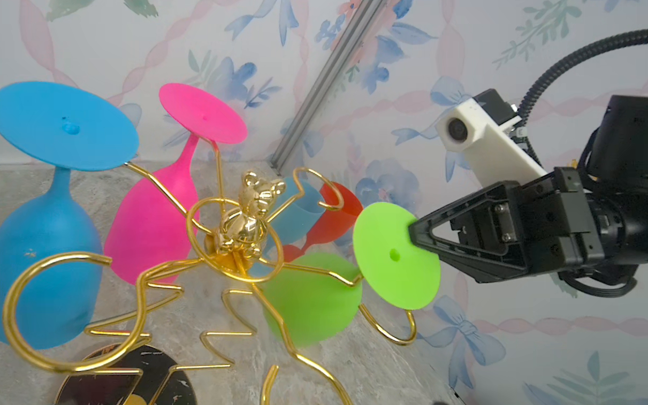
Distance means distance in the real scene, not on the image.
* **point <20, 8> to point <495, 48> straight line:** 75.2 centimetres.
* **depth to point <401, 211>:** 29.5 centimetres.
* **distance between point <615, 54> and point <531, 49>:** 10.7 centimetres.
